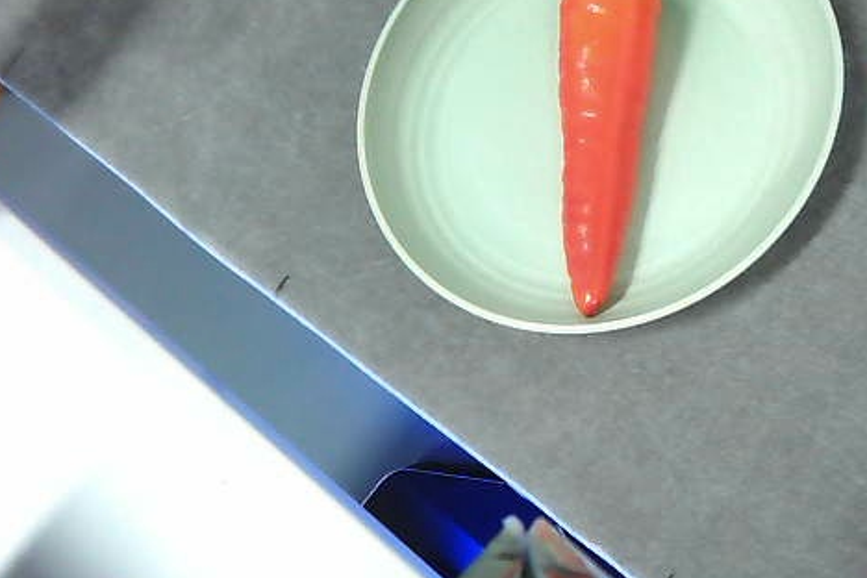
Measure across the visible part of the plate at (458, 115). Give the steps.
Real span ≈ 19.6 cm
Opposite edges: (358, 138), (832, 138)
Span in pixels = 832 - 358 = 474 px
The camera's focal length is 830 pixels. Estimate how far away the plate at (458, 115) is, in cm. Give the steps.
Depth = focal length · real span / span in pixels = 830 · 19.6 / 474 = 34.3 cm
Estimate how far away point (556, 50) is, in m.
0.37
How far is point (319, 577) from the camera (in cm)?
36.1
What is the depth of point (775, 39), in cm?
34.4
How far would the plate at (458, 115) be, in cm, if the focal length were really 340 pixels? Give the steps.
Depth = focal length · real span / span in pixels = 340 · 19.6 / 474 = 14.1 cm
